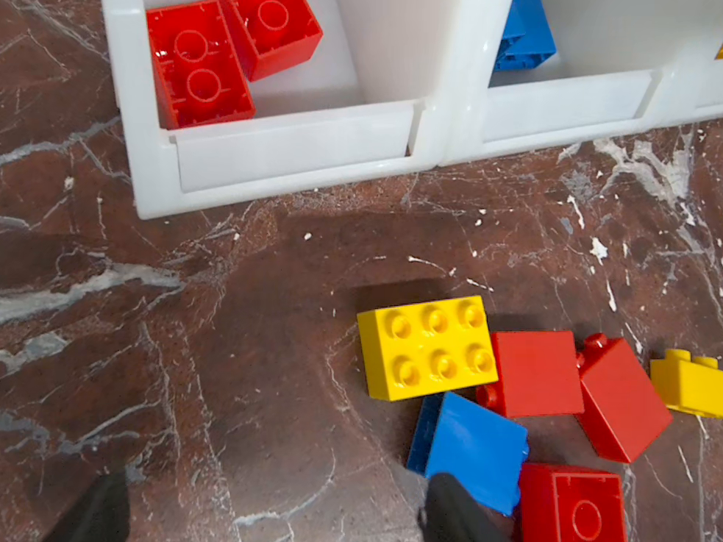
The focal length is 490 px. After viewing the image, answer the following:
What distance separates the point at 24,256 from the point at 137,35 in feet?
0.31

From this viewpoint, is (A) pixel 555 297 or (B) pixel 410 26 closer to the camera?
(B) pixel 410 26

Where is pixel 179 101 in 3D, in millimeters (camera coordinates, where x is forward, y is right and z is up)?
(181, -71, 62)

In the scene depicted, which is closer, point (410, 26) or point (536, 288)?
point (410, 26)

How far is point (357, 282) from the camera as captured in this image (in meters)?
0.22

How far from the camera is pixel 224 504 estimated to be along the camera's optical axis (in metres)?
0.18

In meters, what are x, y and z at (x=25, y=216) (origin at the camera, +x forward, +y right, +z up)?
(0.167, -0.126, 0.019)

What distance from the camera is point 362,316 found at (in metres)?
0.21

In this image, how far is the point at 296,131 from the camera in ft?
0.56

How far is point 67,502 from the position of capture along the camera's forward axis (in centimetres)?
16.3

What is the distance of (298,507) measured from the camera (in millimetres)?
194

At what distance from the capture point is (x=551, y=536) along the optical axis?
0.21m

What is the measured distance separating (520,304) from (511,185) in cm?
5.4

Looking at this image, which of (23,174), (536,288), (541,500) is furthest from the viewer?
(536,288)

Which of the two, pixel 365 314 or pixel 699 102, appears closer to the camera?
pixel 365 314

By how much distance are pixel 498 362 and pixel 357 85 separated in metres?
0.13

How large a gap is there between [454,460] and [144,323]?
0.13 m

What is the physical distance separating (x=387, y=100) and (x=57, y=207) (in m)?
0.14

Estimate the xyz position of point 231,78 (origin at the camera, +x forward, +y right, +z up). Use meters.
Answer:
(0.185, -0.052, 0.071)

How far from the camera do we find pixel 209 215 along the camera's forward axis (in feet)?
0.64

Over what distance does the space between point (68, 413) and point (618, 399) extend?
22.3 centimetres

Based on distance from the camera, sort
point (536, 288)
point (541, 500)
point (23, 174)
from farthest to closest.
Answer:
point (536, 288) > point (541, 500) > point (23, 174)

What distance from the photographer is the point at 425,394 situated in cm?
20.1
